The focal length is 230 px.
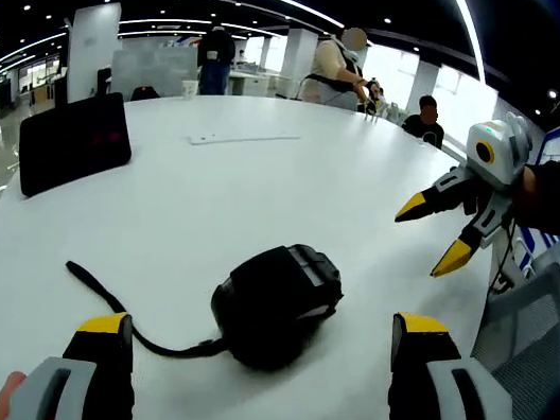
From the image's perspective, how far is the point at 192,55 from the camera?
92.5 centimetres

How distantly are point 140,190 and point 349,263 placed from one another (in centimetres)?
30.1

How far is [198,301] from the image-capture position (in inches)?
6.90

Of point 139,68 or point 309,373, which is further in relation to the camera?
point 139,68

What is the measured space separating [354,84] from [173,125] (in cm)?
129.2

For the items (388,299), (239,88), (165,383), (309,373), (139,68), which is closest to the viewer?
(165,383)

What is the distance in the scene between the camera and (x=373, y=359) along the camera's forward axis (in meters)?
0.16

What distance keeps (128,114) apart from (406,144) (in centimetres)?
126.7

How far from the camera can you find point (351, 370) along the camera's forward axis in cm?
15.2

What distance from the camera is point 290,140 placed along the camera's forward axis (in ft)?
1.88

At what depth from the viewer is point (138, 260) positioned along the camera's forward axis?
0.625ft

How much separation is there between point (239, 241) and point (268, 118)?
59.3cm

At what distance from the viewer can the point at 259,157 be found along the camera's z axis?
445 mm

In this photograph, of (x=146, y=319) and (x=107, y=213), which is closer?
(x=146, y=319)

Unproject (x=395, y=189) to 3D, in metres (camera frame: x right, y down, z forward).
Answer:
(0.272, -0.050, 0.482)

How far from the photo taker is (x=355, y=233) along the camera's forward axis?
1.018 ft

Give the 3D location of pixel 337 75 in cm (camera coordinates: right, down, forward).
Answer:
(40.7, -92.5, 132.1)

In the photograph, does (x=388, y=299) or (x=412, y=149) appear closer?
(x=388, y=299)

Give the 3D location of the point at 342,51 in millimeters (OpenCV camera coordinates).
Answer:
(473, -1177, 1326)

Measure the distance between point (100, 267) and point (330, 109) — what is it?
4.495ft

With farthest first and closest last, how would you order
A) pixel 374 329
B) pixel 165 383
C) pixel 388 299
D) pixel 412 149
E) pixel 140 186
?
pixel 412 149 > pixel 140 186 > pixel 388 299 > pixel 374 329 > pixel 165 383

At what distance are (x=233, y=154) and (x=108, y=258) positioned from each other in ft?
1.02

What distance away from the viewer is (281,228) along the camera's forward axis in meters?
0.29
